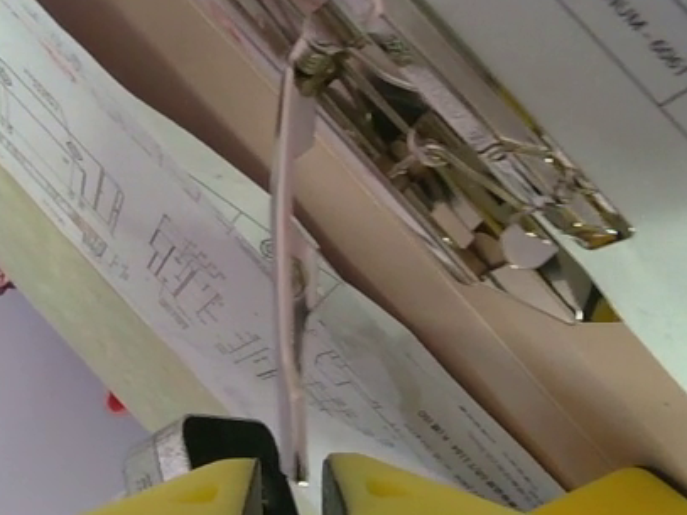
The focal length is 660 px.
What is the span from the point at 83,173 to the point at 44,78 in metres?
0.048

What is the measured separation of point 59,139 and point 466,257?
18.1cm

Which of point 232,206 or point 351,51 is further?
point 232,206

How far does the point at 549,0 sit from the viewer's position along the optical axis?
8.4 cm

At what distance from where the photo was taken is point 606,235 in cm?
10.3

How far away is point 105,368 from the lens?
543 millimetres

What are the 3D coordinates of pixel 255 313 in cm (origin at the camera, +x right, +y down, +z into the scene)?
(-3.0, 1.9, 22.5)

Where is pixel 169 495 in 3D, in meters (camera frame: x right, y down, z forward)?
(-0.021, 0.028, 0.077)

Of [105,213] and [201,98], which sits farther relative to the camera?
[105,213]

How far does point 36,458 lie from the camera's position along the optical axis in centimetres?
63.0

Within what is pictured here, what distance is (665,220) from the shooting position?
0.311 feet

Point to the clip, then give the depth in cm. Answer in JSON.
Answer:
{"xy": [444, 152], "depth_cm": 11.3}

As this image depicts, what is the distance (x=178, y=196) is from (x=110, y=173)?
4.4cm

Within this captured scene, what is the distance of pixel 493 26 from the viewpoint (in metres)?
0.091

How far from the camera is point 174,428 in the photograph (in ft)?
0.558

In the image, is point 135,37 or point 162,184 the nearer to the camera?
point 135,37

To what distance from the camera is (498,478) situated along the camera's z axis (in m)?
0.185

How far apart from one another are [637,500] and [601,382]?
23mm
